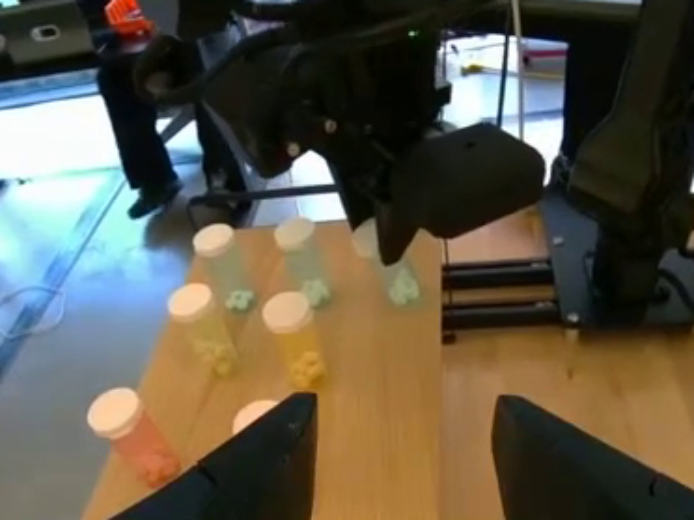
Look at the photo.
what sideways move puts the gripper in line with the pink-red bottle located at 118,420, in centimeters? left: 12.9
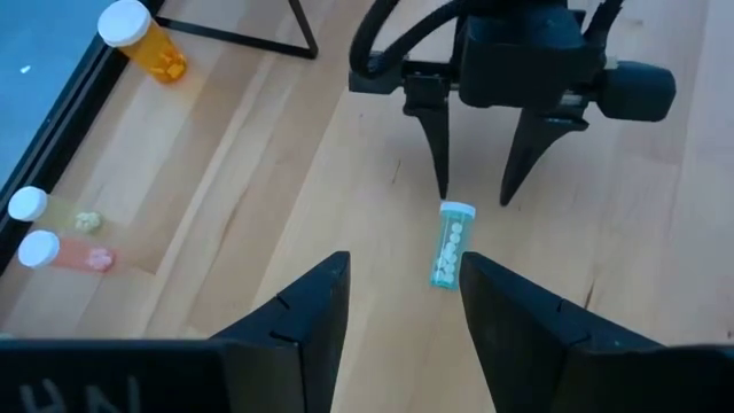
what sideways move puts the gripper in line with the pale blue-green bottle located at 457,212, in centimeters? right: 5.5
